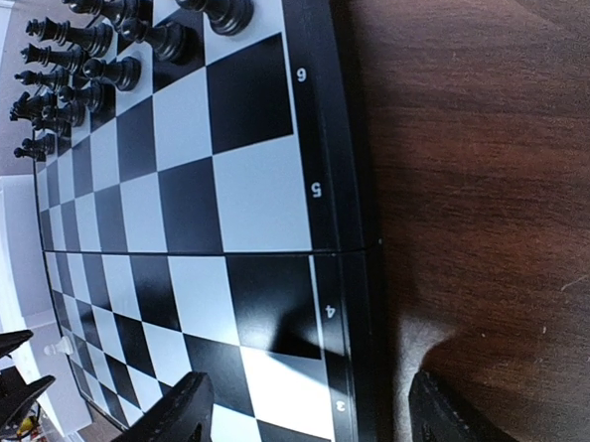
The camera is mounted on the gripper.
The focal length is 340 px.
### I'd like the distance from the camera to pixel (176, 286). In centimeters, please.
Around 12.5 cm.

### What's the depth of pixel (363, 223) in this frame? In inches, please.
Depth: 3.3 in.

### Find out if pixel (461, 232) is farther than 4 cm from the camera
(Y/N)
Y

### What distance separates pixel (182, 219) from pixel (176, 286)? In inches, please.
Around 1.1 in, point to point.

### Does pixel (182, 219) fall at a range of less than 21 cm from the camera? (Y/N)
Y

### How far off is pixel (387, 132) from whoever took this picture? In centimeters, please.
About 9.1 cm from the camera.

